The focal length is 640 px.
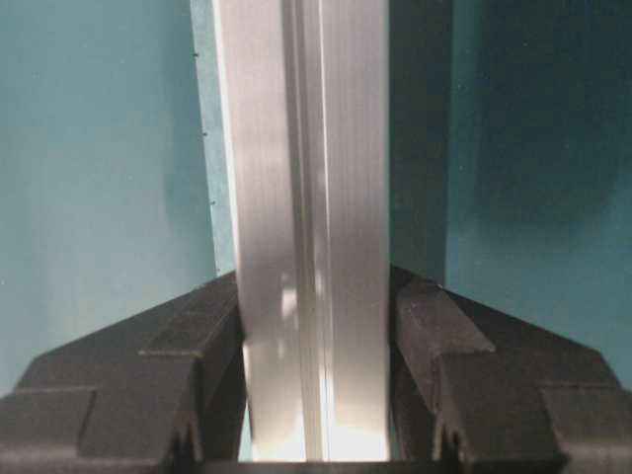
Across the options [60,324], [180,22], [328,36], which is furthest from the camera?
[60,324]

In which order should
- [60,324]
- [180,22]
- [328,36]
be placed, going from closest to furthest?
[328,36] < [180,22] < [60,324]

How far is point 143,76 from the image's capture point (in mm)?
164

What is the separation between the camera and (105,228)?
0.18 metres

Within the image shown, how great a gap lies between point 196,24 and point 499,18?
0.07 metres

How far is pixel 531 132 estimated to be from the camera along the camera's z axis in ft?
0.55

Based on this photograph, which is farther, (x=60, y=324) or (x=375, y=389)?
(x=60, y=324)

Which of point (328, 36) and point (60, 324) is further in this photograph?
point (60, 324)

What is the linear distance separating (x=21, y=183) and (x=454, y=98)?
0.388 feet

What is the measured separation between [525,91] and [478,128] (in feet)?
0.05

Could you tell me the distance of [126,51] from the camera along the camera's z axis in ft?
0.53

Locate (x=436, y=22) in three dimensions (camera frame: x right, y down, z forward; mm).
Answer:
(31, -55, 158)

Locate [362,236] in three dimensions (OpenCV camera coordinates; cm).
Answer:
(0.9, -0.2, 11.3)

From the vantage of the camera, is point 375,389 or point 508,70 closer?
point 375,389

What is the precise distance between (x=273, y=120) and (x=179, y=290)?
9.0cm

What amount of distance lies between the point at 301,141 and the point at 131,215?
83mm

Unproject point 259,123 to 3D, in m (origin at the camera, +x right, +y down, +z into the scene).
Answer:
(-0.009, -0.021, 0.108)

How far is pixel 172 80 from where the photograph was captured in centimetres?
16.4

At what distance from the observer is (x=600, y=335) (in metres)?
0.19

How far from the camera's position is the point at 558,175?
0.17m

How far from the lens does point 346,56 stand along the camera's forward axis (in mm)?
105

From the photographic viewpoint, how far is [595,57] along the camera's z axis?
160mm
